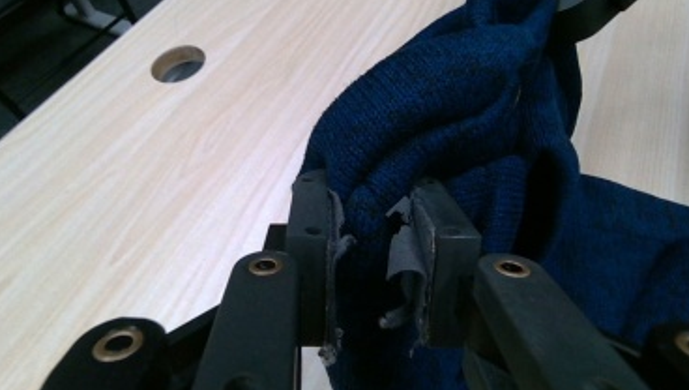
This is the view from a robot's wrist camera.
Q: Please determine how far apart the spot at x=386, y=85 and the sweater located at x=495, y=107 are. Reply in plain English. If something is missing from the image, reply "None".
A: Around 3.2 cm, point to point.
